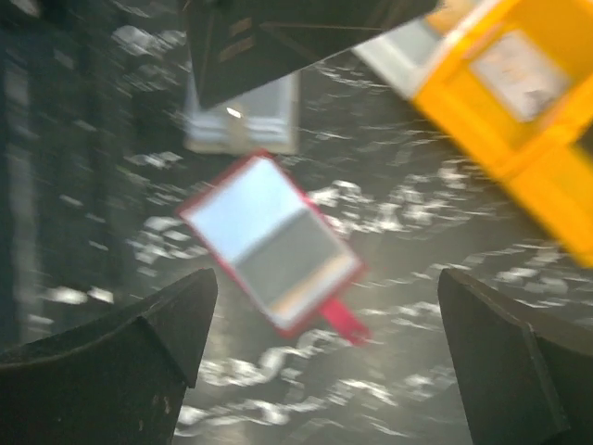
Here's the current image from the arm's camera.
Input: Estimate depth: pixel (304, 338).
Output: 14.9 inches.
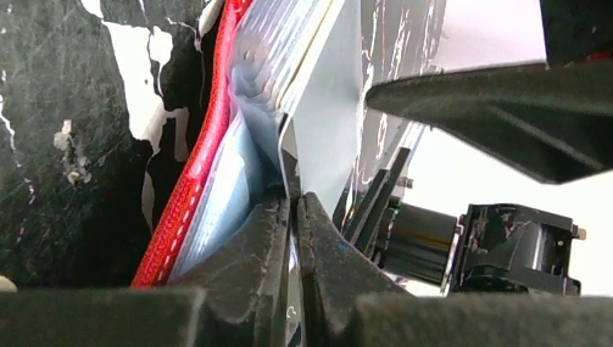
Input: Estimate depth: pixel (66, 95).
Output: 3.3 inches.
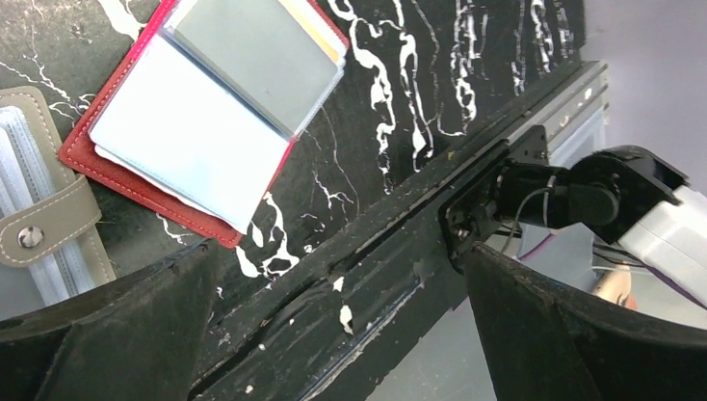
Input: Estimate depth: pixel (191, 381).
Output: 4.9 inches.
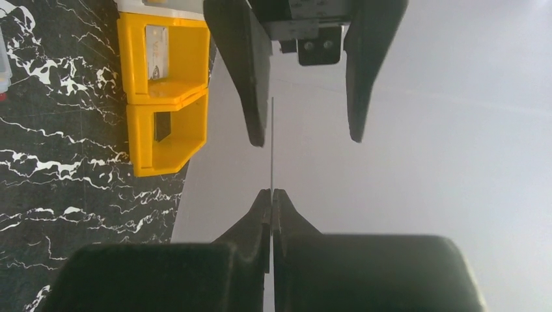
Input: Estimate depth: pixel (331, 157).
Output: 28.5 inches.
